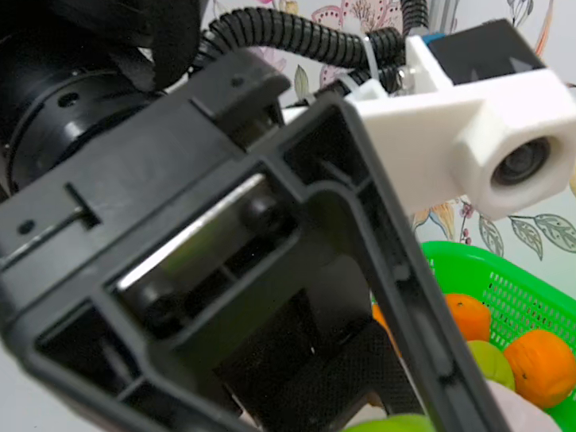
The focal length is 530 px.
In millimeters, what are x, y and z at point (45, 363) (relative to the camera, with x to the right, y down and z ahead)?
(-34, 20, 80)

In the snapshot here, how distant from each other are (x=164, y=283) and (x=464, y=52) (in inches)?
4.07

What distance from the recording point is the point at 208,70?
0.378 feet

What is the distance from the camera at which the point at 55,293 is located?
0.283 ft

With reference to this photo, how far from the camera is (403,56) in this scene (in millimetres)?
158

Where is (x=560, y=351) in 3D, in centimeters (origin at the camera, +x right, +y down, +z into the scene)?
(27.7, 12.9, 50.4)

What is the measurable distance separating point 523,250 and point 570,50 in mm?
241

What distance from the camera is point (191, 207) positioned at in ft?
0.302

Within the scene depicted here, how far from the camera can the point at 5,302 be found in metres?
0.087

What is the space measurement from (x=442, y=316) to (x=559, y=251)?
0.642 meters

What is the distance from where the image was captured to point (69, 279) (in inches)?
3.45

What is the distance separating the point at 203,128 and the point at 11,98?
84 mm

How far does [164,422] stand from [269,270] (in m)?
0.029

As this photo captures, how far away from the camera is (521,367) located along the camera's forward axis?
512 mm

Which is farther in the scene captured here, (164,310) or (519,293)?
(519,293)

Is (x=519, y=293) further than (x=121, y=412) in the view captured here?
Yes

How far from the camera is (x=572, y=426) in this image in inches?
19.82

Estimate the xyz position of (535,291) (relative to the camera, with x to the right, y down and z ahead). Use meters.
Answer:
(0.283, 0.081, 0.572)

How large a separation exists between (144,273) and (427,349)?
0.152 feet

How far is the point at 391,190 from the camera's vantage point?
0.293 feet
